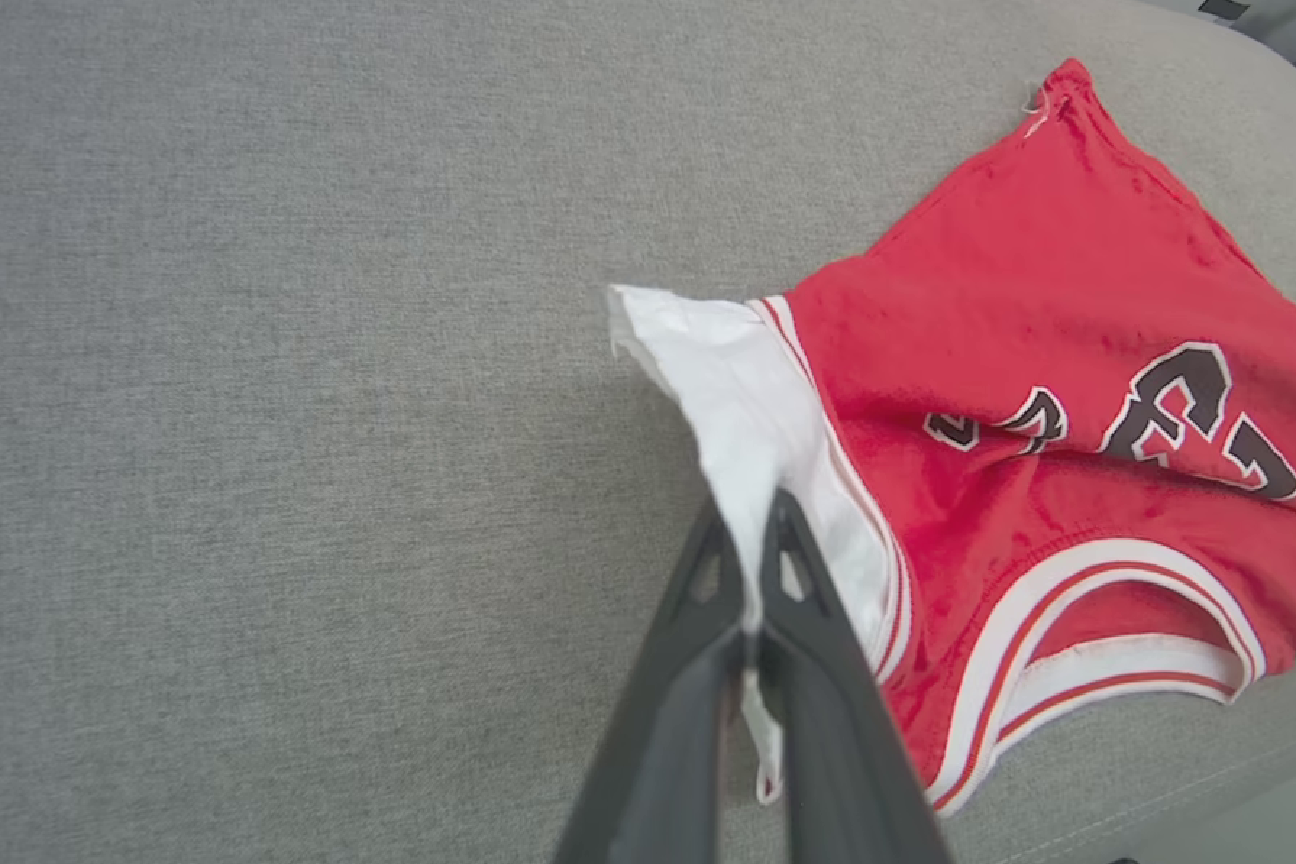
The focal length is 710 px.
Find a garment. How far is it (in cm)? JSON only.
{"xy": [1101, 460], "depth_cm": 27.7}
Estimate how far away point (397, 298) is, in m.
0.220
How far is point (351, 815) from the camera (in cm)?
17.7
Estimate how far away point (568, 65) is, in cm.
28.0
